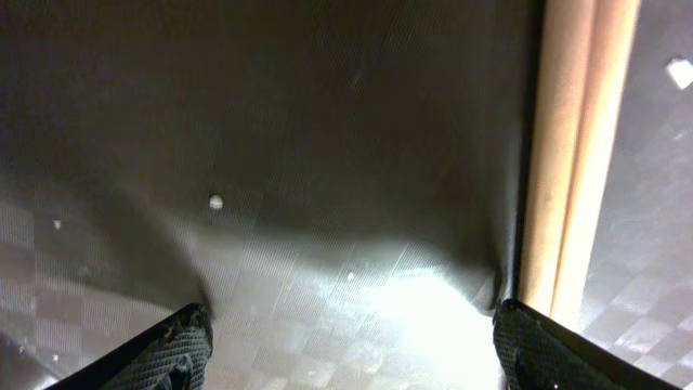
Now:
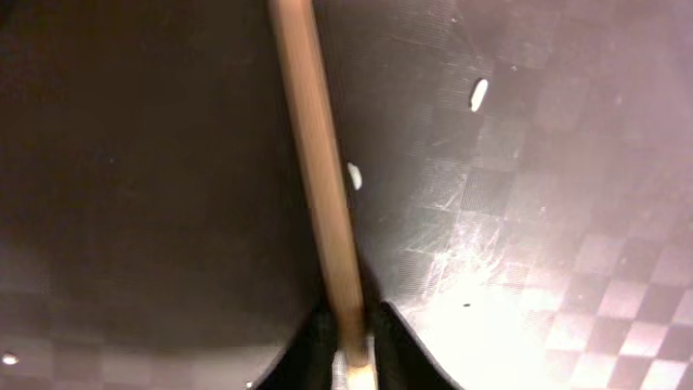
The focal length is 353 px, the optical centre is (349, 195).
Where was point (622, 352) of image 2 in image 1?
out of view
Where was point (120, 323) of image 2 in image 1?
[345, 189]
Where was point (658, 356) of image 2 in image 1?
out of view
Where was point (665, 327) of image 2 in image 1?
out of view
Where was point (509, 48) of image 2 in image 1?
out of view
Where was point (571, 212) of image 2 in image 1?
out of view
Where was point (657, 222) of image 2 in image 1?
out of view
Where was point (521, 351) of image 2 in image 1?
out of view
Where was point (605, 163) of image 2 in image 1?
out of view
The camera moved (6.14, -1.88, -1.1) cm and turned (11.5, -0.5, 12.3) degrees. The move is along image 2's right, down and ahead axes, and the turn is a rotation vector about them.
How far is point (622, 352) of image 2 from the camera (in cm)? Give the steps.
In image 1: out of view, so can't triangulate
Depth by eye: about 10.7 cm
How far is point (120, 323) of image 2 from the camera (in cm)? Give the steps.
In image 1: (345, 189)
Lens distortion: small
Without the rotation = (345, 189) rotated by (-11.5, 0.5, -12.3) degrees = (355, 261)
Parallax in x = 355 - 120 = 235 px
Pixels from centre = 355 - 349 = 6 px
Depth = (focal length * move right - pixels from centre * move ahead) / parallax = (353 * 6.14 - 6 * (-1.1)) / 235 = (2167.42 - (-6.6)) / 235 = 2174.02 / 235 = 9.3 cm
